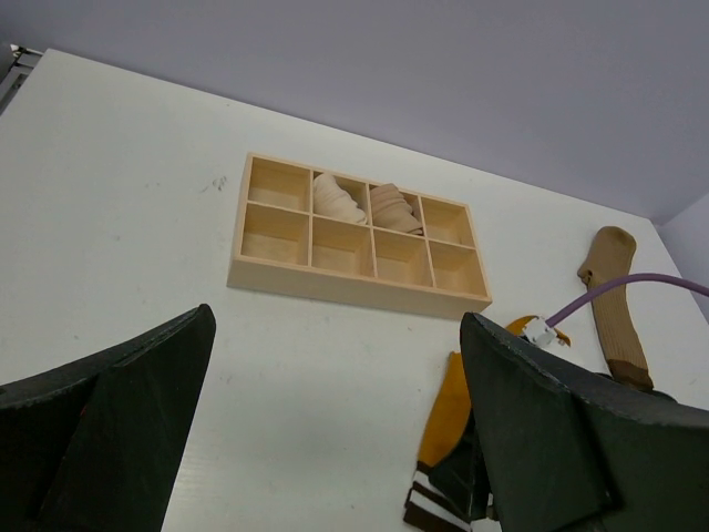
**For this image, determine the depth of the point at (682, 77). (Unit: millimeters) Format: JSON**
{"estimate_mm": 633}

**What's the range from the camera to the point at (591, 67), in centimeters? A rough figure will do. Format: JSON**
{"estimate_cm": 61}

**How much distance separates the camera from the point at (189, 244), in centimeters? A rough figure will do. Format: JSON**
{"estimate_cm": 48}

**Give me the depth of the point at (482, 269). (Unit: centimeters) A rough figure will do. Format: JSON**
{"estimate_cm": 55}

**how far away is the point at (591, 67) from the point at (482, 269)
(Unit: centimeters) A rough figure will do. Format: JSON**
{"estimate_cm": 35}

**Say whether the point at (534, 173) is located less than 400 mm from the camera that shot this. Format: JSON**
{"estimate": false}

